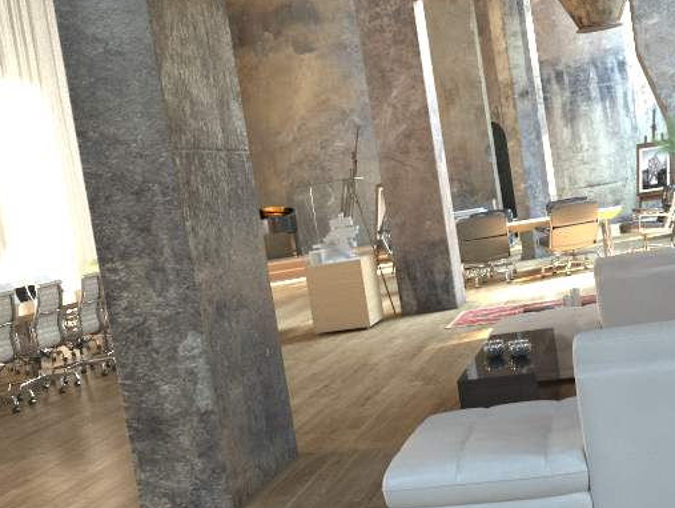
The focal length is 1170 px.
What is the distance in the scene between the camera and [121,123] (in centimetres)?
514

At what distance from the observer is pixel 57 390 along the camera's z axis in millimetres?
10861

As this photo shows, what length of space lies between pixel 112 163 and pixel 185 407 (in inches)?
44.5

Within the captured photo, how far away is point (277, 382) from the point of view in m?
6.07

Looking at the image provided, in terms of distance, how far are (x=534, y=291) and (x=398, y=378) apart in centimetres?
519

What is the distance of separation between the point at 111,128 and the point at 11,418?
495cm

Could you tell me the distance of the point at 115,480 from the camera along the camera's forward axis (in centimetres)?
626

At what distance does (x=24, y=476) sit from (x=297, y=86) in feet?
67.4

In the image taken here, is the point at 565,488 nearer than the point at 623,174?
Yes

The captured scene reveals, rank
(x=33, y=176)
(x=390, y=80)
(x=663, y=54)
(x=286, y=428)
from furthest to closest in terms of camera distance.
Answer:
(x=33, y=176) → (x=663, y=54) → (x=390, y=80) → (x=286, y=428)

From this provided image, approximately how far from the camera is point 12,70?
21295 millimetres

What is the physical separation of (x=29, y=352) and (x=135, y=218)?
5732 millimetres

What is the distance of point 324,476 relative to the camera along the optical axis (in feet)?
18.4

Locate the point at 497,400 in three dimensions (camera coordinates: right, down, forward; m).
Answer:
(0.75, 0.69, 5.53)

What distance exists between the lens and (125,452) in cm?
705

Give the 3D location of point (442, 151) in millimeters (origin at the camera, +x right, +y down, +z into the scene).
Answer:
(1156, -1126, 13120)

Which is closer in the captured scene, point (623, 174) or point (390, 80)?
point (390, 80)

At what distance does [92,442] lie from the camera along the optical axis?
7.63m

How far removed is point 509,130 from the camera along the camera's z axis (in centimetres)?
1849

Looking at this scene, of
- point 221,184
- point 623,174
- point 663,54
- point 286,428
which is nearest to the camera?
point 221,184

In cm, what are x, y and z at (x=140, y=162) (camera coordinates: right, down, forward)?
(-87, -40, 513)

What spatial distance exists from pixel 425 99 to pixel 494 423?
8.44m
